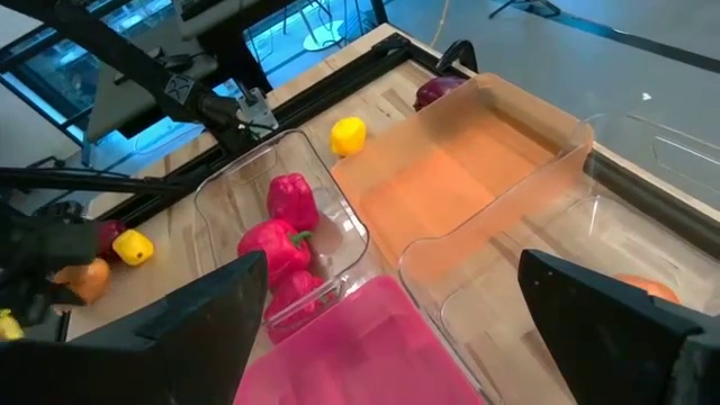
Estimate the camera's range to pixel (306, 205).
1) 11 in
2) 19 in
3) 31 in
4) 51 in
2
Pixel (290, 321): more than 10 in from the lens or not?
1) No
2) Yes
2
What depth does the camera see pixel (258, 195) at?
1) 95 in
2) 38 in
3) 60 in
4) 24 in
4
Which would the camera see as farther away: pixel (225, 83) or pixel (46, 81)?
1) pixel (225, 83)
2) pixel (46, 81)
2
How far is pixel (132, 23) from me, looking through this camera?
1) 55 in
2) 100 in
2
